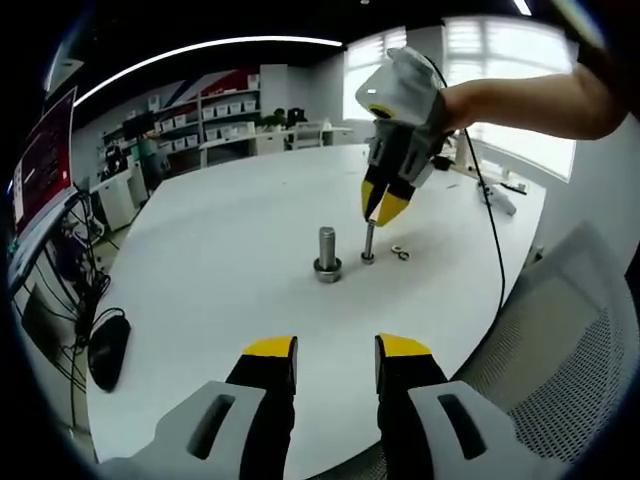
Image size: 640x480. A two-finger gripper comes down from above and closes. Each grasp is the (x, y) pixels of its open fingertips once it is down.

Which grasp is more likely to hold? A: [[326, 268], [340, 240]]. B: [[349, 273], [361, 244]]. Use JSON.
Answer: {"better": "A", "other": "misses"}

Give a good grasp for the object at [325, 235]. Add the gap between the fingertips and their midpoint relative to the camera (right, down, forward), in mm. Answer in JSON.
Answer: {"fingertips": [[315, 254], [339, 254]], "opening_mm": 29, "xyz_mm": [-7, 13, 253]}

